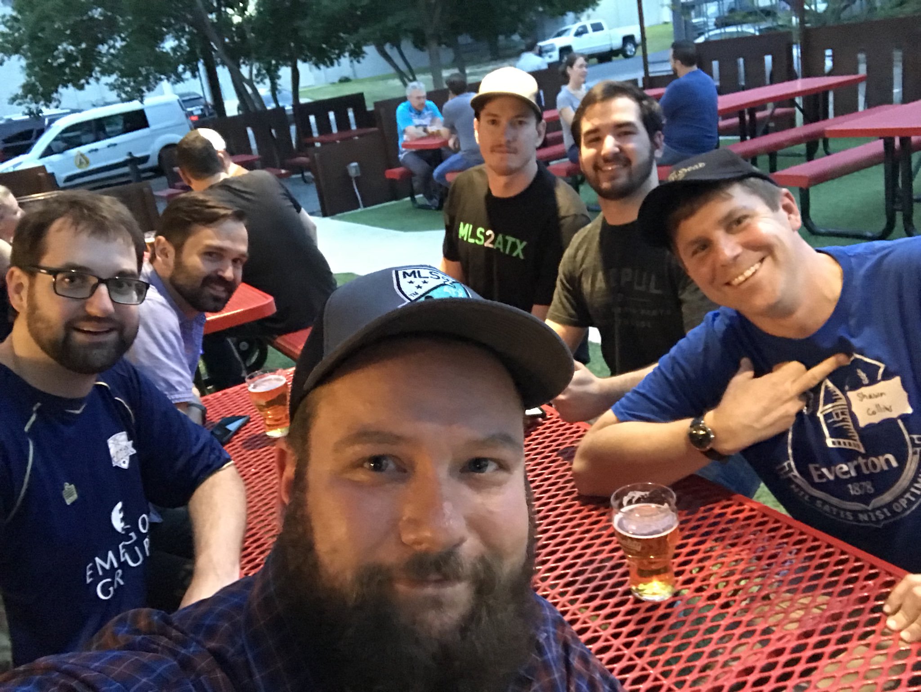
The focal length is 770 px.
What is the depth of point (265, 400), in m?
2.05
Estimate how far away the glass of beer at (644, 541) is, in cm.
125.4
